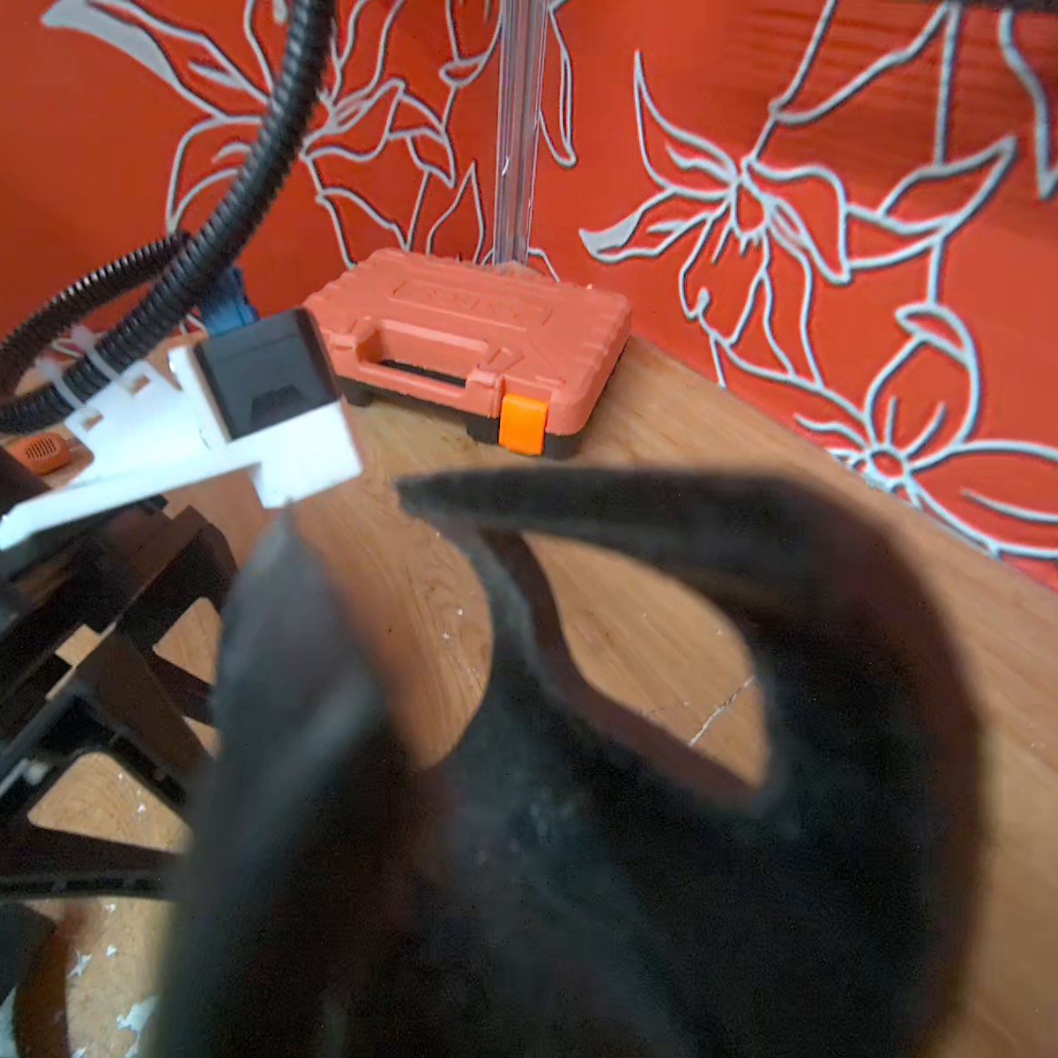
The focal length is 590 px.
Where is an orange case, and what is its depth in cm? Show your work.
Pixel: (499, 346)
Edges: (305, 304), (605, 382)
Size in pixels = √((605 − 305)² + (382 − 304)²) = 310 px
Actual size ≈ 26.6 cm
Distance = focal length × actual size / size in pixels = 590 × 26.6 / 310 = 50.6 cm
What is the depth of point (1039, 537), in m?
0.40
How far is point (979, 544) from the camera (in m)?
0.43
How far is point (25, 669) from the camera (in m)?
0.14
